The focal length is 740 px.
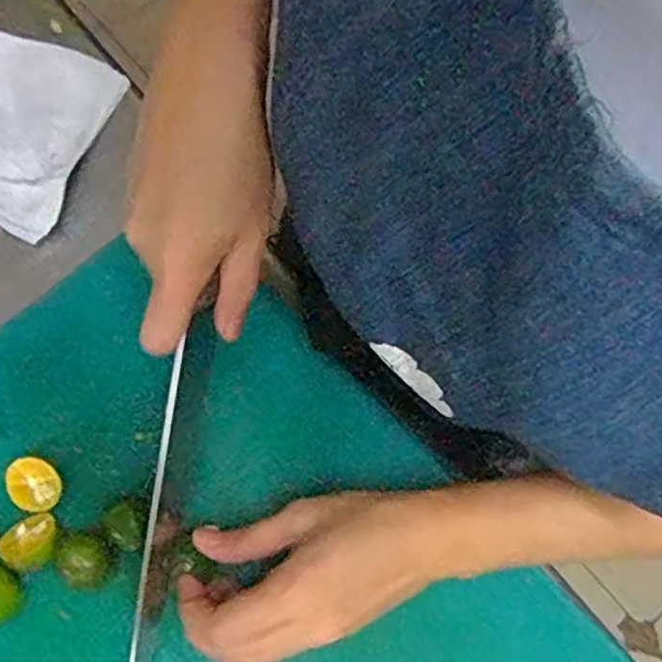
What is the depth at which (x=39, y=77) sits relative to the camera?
450 mm

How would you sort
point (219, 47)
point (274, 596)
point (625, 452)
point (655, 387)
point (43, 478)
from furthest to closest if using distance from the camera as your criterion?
point (43, 478)
point (274, 596)
point (219, 47)
point (625, 452)
point (655, 387)

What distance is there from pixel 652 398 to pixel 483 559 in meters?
0.132

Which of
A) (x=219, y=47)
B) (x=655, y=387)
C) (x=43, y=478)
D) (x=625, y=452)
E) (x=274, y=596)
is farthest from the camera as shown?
(x=43, y=478)

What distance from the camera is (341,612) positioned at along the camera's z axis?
0.308 meters

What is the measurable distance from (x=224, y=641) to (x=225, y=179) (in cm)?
18.5

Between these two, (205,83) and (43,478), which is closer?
(205,83)

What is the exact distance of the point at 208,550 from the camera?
338 mm

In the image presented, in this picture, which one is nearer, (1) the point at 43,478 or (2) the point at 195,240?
(2) the point at 195,240

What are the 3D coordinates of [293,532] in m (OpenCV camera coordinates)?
(-0.017, 0.090, 0.330)

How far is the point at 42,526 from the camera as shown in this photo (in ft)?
1.144

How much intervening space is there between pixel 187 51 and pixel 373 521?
0.205 meters

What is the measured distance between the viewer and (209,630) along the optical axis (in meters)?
0.301

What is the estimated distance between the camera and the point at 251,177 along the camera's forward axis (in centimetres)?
28.2

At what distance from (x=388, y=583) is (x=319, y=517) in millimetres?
41

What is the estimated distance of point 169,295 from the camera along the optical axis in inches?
11.50

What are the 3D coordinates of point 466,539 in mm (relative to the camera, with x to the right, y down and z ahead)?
(58, 90, 322)

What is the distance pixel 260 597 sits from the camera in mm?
306

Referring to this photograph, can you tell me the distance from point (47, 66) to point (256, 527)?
1.027 ft

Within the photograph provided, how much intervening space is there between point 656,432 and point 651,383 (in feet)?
0.064

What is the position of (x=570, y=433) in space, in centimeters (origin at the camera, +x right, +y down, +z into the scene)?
(8.1, 3.5, 25.4)

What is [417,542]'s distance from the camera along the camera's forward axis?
320 mm

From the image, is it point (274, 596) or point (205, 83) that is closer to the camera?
point (205, 83)
